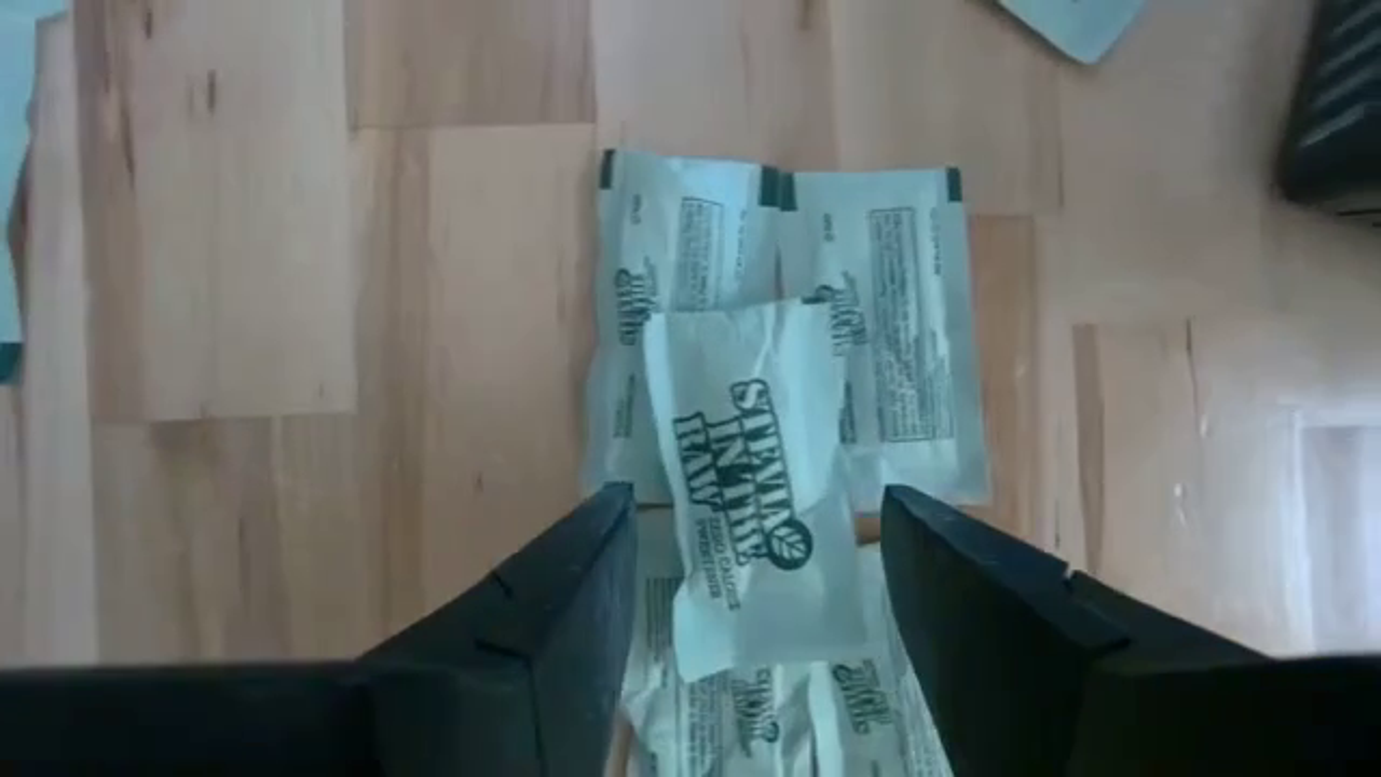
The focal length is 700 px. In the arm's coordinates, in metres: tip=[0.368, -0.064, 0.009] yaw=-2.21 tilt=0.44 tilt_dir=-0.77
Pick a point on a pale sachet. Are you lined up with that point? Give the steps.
Pale sachet: at (745, 380)
Going straight down, the gripper lands at: (759, 501)
Gap right in the picture ≈ -0.002 m
Gap up in the picture ≈ 0.021 m
Picture right, in the arm's axes = (cos(yaw), sin(yaw)) = (cos(-2.21), sin(-2.21)) = (-0.597, -0.803)
Picture up, in the arm's axes = (-sin(yaw), cos(yaw)) = (0.803, -0.597)
Move = gap right * picture right + gap up * picture up = -0.002 * (-0.597, -0.803) + 0.021 * (0.803, -0.597) = (0.018, -0.011) m
Target = tip + move = (0.368, -0.064) + (0.018, -0.011) = (0.386, -0.075) m
Distance to move = sqrt(0.018^2 + (-0.011)^2) = 0.021 m
Lined up (within 0.02 m)? 0.021 >= 0.02, so no
